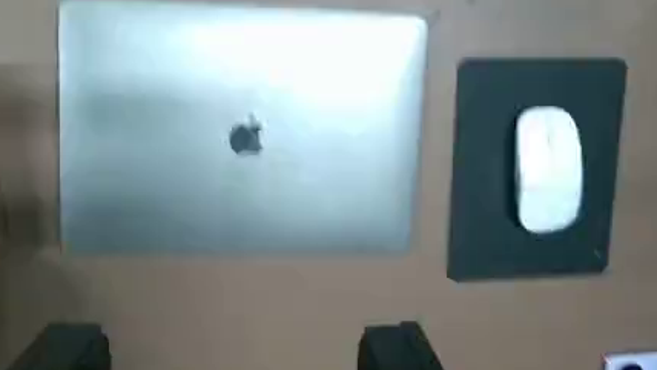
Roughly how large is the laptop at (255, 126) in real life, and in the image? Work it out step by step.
True size ≈ 30.7 cm
Opposite edges: (60, 125), (420, 127)
Size in pixels = √((420 - 60)² + (127 - 125)²) = 360 px
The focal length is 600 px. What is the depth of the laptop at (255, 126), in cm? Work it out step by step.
Distance from the camera = focal length × true size / size in pixels = 600 × 30.7 / 360 = 51.2 cm
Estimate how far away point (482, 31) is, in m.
0.521
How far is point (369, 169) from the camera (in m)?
0.524
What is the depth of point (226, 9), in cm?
48.7
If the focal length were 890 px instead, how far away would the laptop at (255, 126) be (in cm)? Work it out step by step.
Distance from the camera = focal length × true size / size in pixels = 890 × 30.7 / 360 = 75.9 cm
